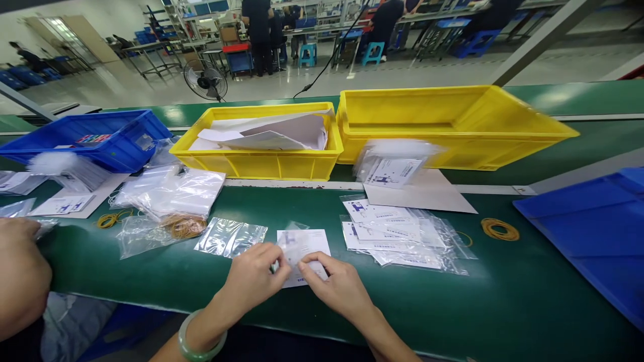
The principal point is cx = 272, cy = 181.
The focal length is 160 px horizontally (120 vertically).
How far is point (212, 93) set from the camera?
1318mm

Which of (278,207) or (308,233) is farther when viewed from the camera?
(278,207)

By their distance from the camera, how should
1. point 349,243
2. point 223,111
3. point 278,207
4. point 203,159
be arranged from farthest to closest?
point 223,111 → point 203,159 → point 278,207 → point 349,243

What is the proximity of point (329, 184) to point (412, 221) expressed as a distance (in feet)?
0.74

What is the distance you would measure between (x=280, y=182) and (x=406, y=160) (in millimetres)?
342

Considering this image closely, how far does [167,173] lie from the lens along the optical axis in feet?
1.87

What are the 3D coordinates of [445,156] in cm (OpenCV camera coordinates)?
(51.3, -9.8, 47.3)

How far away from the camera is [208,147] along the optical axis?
18.75 inches

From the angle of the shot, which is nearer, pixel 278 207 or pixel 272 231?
pixel 272 231

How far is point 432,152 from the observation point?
1.217 ft

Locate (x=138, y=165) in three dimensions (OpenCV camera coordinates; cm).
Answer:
(-53.1, -8.7, 63.3)

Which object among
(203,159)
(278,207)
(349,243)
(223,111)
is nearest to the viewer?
(349,243)

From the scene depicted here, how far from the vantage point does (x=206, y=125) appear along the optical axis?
0.59 m

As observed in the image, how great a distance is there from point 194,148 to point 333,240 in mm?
518

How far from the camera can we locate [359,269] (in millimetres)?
336

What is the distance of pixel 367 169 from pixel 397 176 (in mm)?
78

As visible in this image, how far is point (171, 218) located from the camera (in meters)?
0.43

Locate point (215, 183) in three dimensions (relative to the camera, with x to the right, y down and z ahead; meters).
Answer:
(-0.183, 0.007, 0.518)

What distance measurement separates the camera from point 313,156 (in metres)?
0.41

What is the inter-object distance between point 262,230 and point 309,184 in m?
0.23

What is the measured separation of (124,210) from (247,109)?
63.6 cm

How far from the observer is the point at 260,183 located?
53.0 centimetres

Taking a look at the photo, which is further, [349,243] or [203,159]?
[203,159]
